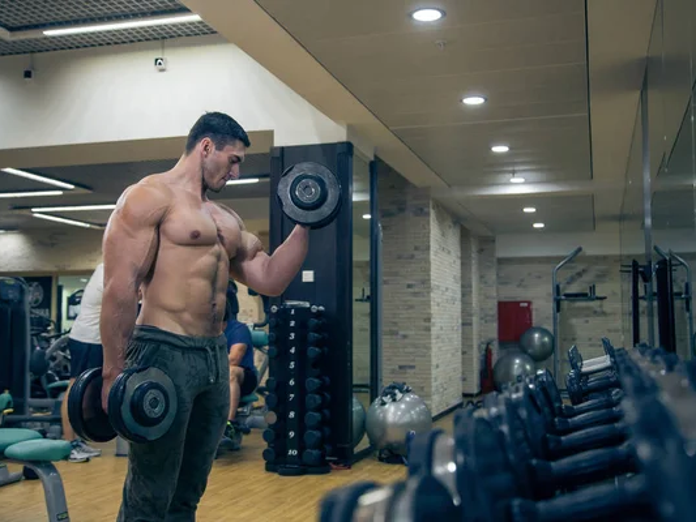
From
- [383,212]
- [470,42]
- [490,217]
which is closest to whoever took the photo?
[470,42]

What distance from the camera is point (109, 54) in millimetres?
5537

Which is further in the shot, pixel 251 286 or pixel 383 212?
pixel 383 212

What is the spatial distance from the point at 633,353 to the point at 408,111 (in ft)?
11.2

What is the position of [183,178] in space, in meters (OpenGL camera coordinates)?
(-0.49, 0.24, -2.22)

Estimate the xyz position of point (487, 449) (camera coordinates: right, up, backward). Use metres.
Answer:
(0.11, -0.14, -0.57)

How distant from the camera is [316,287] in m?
5.20

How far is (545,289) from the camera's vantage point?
11.9 metres

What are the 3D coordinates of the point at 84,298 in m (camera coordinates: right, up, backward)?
(-1.80, -0.25, -5.13)

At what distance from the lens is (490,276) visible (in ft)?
38.3

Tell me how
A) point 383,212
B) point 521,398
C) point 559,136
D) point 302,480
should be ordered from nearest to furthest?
point 521,398 < point 302,480 < point 559,136 < point 383,212

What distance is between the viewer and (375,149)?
6.14 metres

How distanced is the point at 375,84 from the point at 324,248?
125 centimetres

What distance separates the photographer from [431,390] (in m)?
7.54

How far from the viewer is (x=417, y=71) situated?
428cm

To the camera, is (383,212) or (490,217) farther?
(490,217)

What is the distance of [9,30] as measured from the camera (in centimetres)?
519

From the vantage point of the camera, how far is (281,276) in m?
2.30

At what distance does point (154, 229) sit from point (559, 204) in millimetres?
7384

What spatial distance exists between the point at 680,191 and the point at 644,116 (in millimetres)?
2174

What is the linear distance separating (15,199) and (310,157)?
19.1ft

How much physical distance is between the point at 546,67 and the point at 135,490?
326 cm

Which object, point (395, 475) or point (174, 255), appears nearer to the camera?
point (174, 255)
